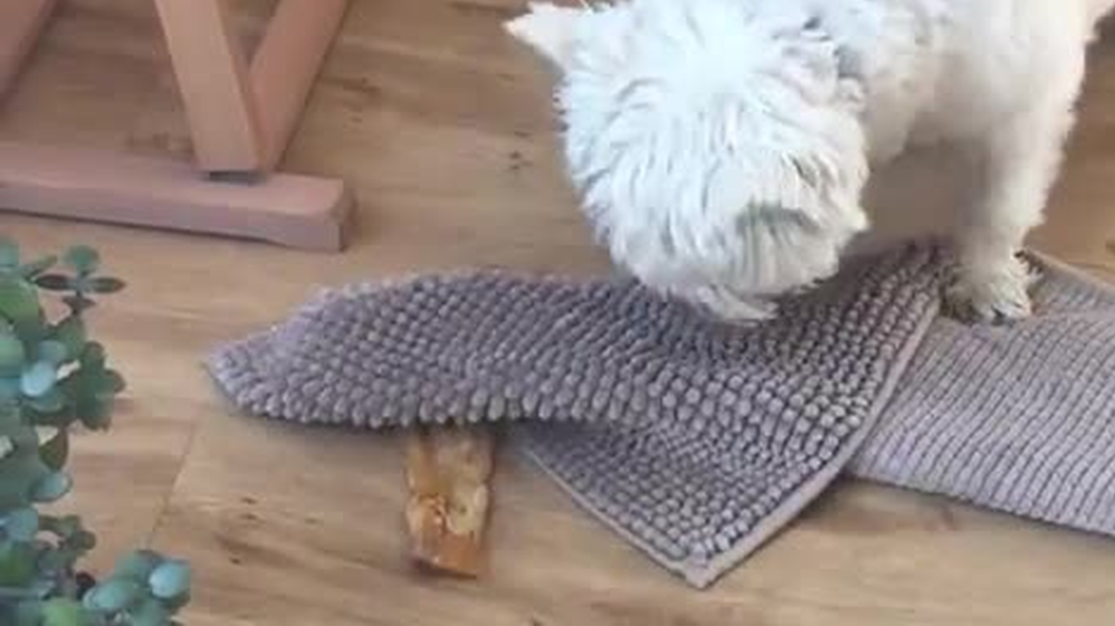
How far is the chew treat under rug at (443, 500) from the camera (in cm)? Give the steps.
Endpoints: (454, 424), (452, 575)
Real size ≈ 11.7 cm
Apparent size = √((454 - 452)² + (575 - 424)²) = 151 px
Focal length ≈ 2140 px
Depth = focal length · real size / apparent size = 2140 · 11.7 / 151 = 165.8 cm
